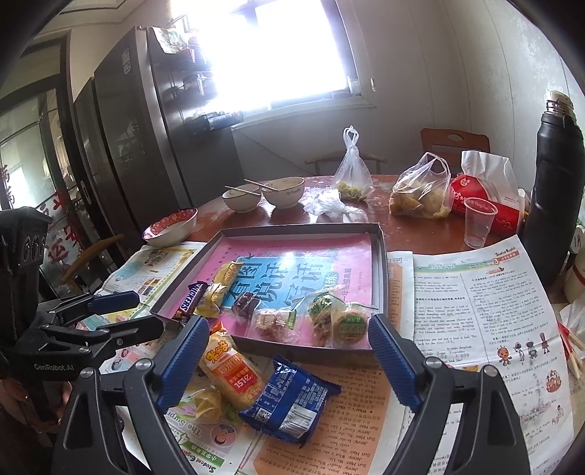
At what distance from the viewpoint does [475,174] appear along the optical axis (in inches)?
12.80

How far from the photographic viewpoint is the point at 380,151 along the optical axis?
1.152 m

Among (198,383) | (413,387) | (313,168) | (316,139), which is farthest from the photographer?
(313,168)

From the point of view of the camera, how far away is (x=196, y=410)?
0.158 meters

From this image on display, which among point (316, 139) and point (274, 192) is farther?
point (316, 139)

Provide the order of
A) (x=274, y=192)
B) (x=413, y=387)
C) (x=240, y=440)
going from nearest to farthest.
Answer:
(x=413, y=387), (x=240, y=440), (x=274, y=192)

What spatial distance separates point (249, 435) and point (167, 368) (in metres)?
0.151

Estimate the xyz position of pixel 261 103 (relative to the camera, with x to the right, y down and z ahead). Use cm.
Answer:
(-19.0, -99.5, 121.2)

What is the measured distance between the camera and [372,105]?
1.012 m

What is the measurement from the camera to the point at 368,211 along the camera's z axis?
47.6 centimetres

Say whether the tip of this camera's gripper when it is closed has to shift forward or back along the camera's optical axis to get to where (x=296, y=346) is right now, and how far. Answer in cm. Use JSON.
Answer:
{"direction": "forward", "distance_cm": 6.4}

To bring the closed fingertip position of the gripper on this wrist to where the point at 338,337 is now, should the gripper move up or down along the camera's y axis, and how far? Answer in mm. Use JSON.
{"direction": "down", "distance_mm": 37}

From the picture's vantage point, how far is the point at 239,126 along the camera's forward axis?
4.197 feet

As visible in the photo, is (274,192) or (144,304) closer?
(144,304)

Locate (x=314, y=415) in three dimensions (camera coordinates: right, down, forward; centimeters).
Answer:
(2.0, 13.1, 14.9)

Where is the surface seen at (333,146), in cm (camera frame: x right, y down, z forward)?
(26.1, -66.0, 122.6)

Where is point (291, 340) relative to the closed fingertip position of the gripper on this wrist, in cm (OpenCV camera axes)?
(0.0, 4.6, 7.8)

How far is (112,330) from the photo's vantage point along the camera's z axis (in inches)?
4.35

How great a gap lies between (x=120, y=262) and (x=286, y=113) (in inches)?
64.52

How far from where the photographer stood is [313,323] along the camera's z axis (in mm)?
219

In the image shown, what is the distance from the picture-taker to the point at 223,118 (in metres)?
0.988

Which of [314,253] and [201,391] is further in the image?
[314,253]

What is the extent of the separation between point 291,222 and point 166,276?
11.64 inches

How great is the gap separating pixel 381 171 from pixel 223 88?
110.5 centimetres

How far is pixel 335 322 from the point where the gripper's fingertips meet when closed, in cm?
7.5

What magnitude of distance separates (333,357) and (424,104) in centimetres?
139.3

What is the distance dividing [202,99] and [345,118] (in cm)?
80.2
